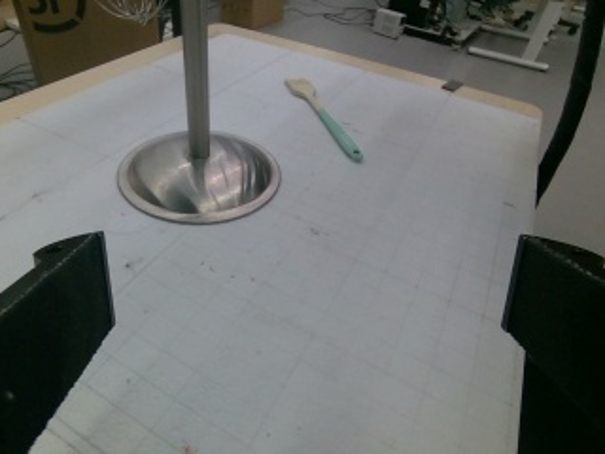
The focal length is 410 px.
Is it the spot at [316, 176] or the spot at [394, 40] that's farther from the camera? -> spot at [394, 40]
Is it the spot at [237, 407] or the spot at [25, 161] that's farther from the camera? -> spot at [25, 161]
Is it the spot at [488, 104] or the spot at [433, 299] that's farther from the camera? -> spot at [488, 104]
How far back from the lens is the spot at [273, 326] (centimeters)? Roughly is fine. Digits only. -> 26
